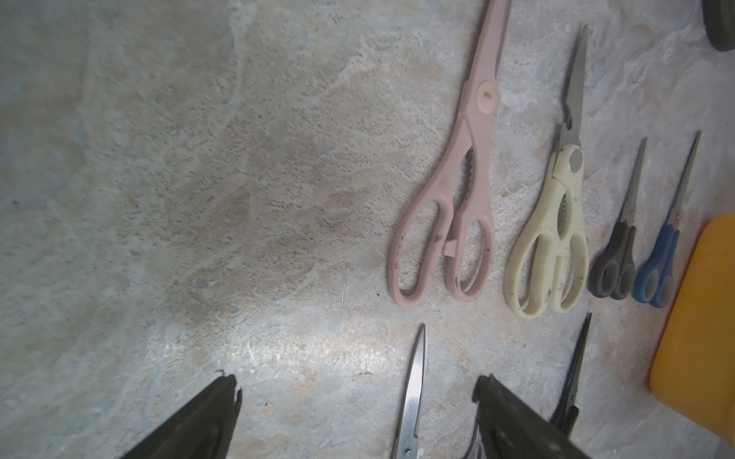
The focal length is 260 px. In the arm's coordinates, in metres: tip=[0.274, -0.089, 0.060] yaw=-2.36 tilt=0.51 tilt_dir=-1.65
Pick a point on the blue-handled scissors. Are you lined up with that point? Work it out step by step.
Blue-handled scissors: at (654, 279)
Going straight down, the gripper lands at: (323, 326)
Error right in the picture ≈ 0.335 m
Error up in the picture ≈ -0.010 m (measured parallel to the ground, though from here the point appears above the landing spot)
Picture right, in the arm's axes = (cos(yaw), sin(yaw)) = (cos(-2.36), sin(-2.36)) = (-0.710, -0.704)
Picture up, in the arm's axes = (-sin(yaw), cos(yaw)) = (0.704, -0.710)
Move = error right × picture right + error up × picture up = 0.335 × (-0.710, -0.704) + (-0.010) × (0.704, -0.710) = (-0.245, -0.229) m
New position = tip + move = (0.274, -0.089) + (-0.245, -0.229) = (0.029, -0.318) m
Distance to move = √((-0.245)² + (-0.229)²) = 0.335 m
Lined up (within 0.02 m)? 0.335 ≥ 0.02, so no
